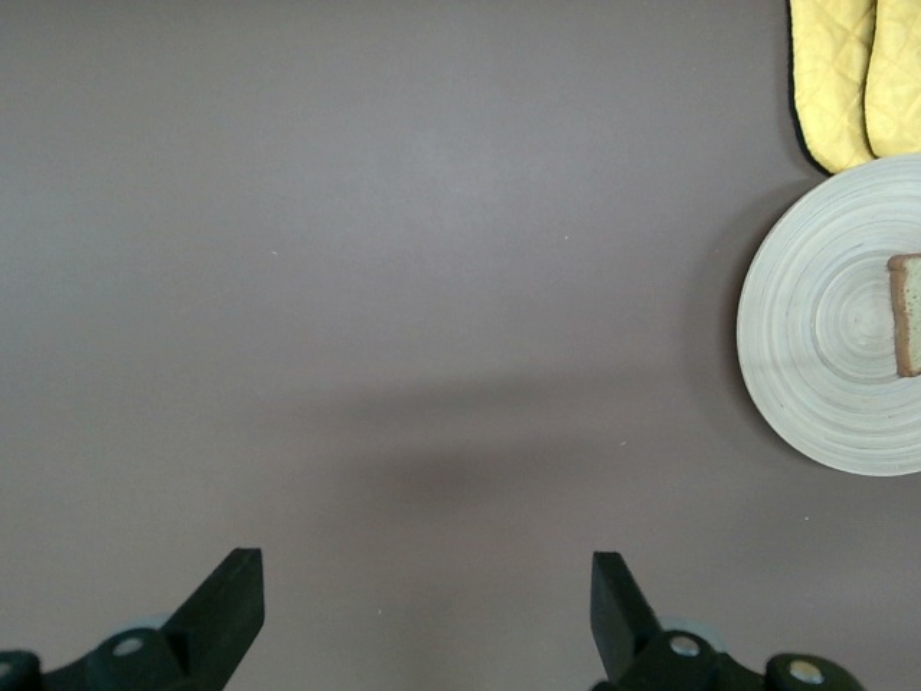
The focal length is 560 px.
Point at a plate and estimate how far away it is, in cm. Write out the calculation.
Pixel: (816, 324)
Edge pixels: (828, 180), (828, 465)
Apparent span = 465 - 180 = 285 px
Actual span ~ 26.8 cm
Distance = focal length * actual span / apparent span = 560 * 26.8 / 285 = 52.7 cm
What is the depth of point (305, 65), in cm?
51.0
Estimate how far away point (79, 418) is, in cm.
56.1
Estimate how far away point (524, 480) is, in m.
0.567
